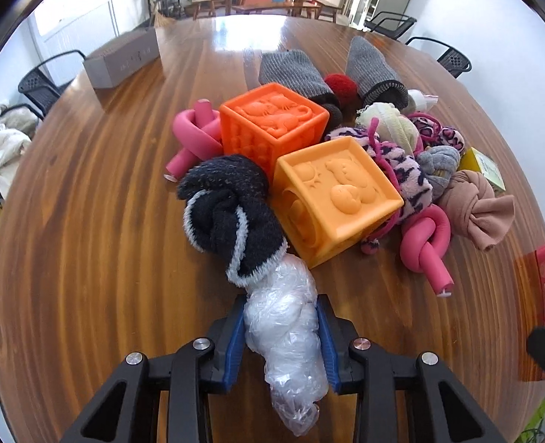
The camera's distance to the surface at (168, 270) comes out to 13.3 cm.
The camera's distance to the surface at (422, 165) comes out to 15.4 cm.
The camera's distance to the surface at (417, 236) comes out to 13.2 cm.
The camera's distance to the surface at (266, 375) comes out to 7.7 cm.
